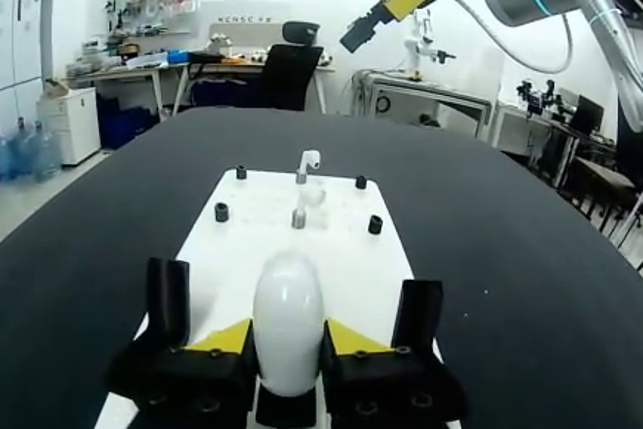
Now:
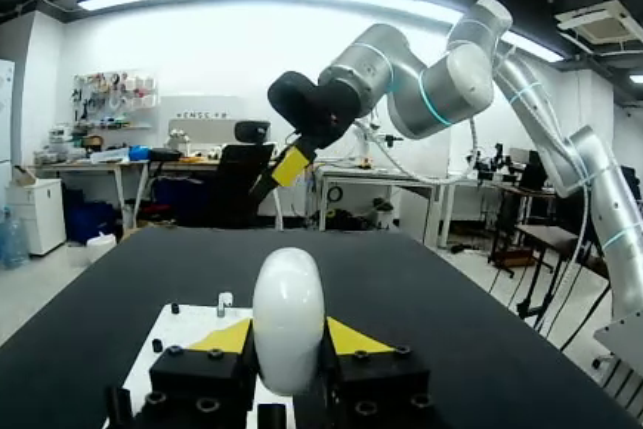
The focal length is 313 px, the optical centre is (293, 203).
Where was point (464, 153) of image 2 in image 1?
[516, 83]
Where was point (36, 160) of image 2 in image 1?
[68, 73]
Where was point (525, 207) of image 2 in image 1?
[570, 151]
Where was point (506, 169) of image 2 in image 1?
[555, 107]
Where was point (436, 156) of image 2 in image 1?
[487, 80]
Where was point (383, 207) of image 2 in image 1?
[430, 124]
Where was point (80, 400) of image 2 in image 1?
[102, 294]
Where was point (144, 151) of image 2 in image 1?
[183, 54]
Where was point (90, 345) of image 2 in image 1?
[123, 221]
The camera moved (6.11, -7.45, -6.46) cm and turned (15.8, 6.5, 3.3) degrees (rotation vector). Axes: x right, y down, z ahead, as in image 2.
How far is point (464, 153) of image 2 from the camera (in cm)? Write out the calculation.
Match in image 1: (516, 83)
Lens distortion: too large to triangulate
Estimated depth ≈ 314.3 cm
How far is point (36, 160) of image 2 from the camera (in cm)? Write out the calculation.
Match in image 1: (68, 73)
Lens distortion: too large to triangulate
Estimated depth ≈ 247.8 cm
